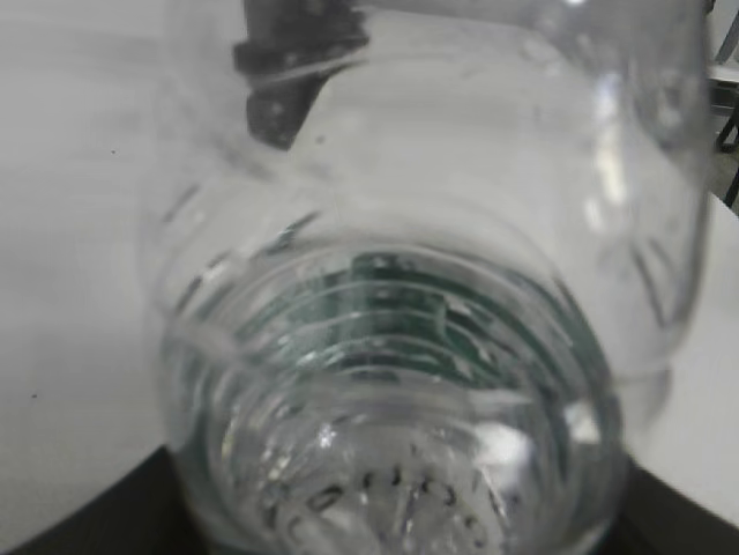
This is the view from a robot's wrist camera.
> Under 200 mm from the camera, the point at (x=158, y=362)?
yes
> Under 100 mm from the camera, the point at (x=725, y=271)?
no
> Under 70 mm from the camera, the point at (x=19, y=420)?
no
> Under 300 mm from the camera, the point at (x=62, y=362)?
yes
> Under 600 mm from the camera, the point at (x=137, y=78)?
yes
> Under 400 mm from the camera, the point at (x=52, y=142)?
yes
